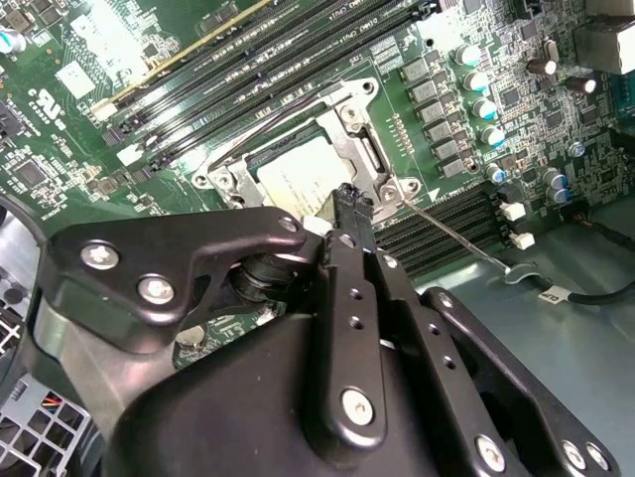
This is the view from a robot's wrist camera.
Input: which one is more distant the spot at (23, 416) or the cpu cover at (365, 149)
Output: The spot at (23, 416), by depth.
Input: which one is more distant the spot at (346, 104) or the spot at (17, 406)
Output: The spot at (17, 406), by depth.
Input: which one is more distant the spot at (74, 281) or the spot at (259, 83)
Output: The spot at (259, 83), by depth.
Input: how far between the spot at (74, 281) and the cpu cover at (365, 149)
Report lengths in millimeters.
Output: Roughly 148 millimetres in a straight line.
Input: please estimate depth for the spot at (534, 63)
Report lengths in millimeters.
Output: Estimated at 174 millimetres.
Input: Tell me the distance from the camera to the spot at (440, 32). Report lengths in millimeters.
Output: It's 169 millimetres away.
